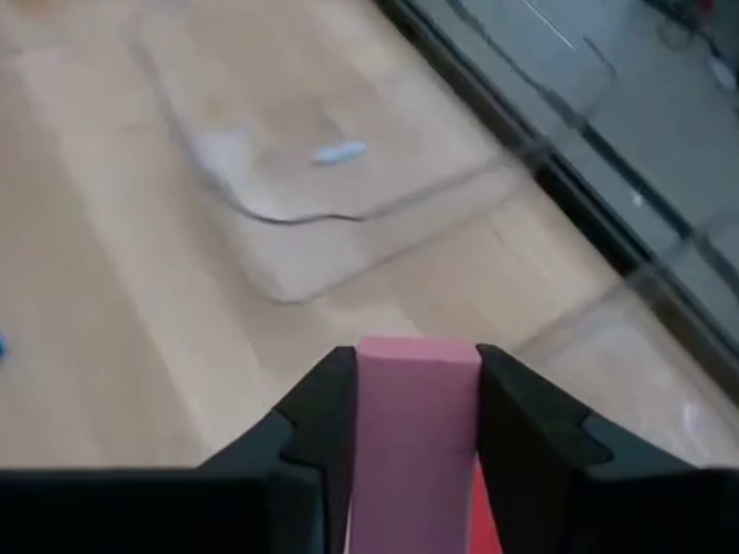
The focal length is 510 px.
<question>Can you tell if the pink bar located at column 413, row 404 is more than 20 cm away from the camera? (Y/N)</question>
<answer>N.</answer>
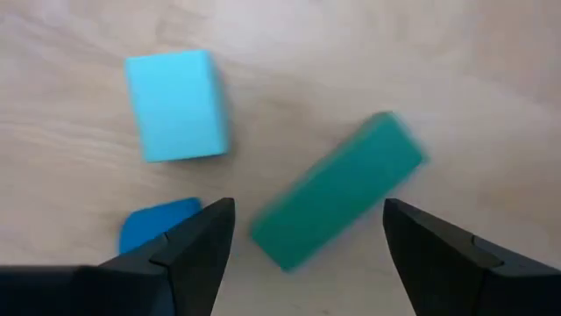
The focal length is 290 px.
<question>Can you tell if the light-blue block located at column 176, row 104 is more than 7.6 cm away from the camera? (Y/N)</question>
<answer>Y.</answer>
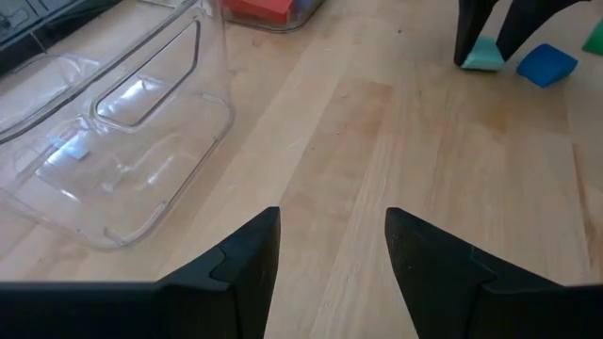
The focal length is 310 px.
<question>Can you tell if the table located at column 429, row 141 is more than 50 cm away from the camera? (Y/N)</question>
<answer>N.</answer>
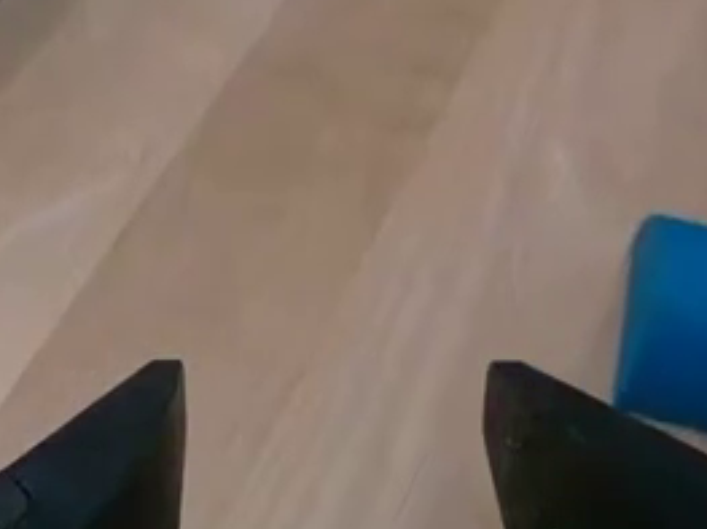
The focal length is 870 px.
<question>Can you tell if the spot at column 259, row 374 is more than 10 cm away from the camera? (Y/N)</question>
<answer>Y.</answer>
